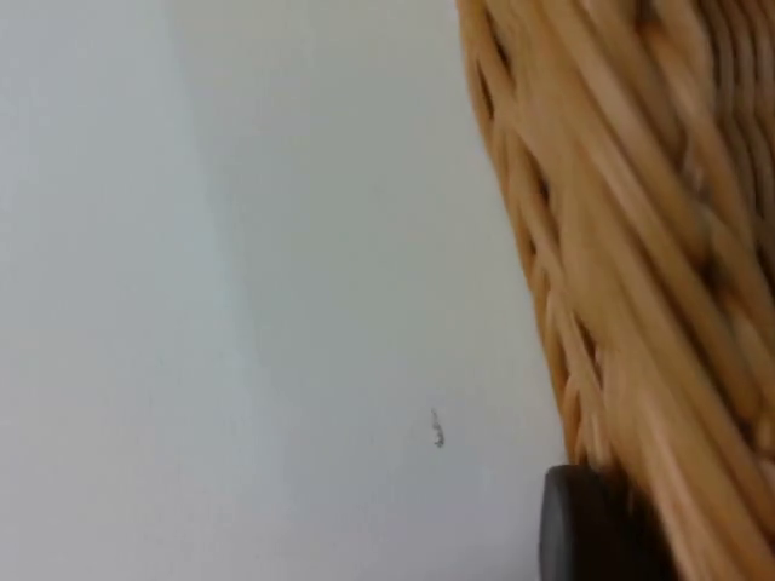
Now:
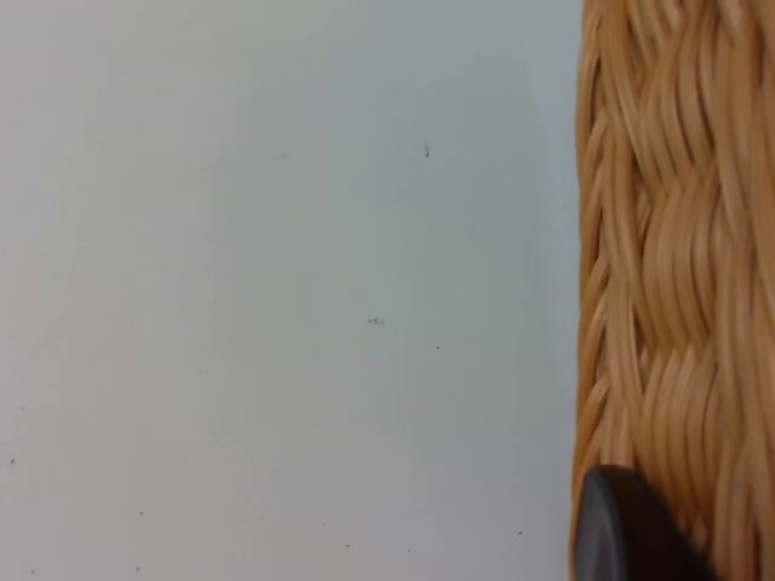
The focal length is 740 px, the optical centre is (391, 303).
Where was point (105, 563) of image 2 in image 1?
out of view
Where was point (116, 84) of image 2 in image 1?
out of view
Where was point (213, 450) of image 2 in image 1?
out of view
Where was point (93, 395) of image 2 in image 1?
out of view
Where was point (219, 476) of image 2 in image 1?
out of view
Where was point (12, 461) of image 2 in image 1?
out of view
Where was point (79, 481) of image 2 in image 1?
out of view
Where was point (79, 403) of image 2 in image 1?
out of view
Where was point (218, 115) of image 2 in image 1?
out of view
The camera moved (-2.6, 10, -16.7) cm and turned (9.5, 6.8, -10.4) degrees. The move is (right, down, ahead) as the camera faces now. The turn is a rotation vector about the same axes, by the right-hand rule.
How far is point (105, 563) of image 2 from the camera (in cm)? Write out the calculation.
Match in image 1: out of view, so can't triangulate
Depth ≈ 22.1 cm
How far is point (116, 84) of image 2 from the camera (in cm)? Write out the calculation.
Match in image 1: out of view, so can't triangulate
Depth ≈ 25.3 cm
